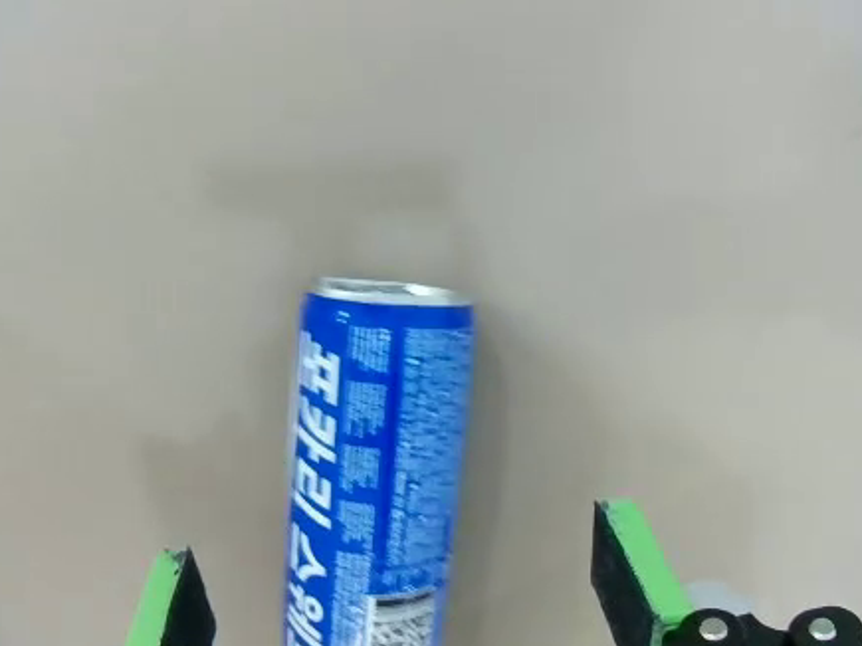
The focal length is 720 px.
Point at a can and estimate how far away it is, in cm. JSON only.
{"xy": [379, 494], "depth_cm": 19.1}
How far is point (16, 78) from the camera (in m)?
0.23
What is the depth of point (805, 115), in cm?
21.5
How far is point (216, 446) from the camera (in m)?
0.25
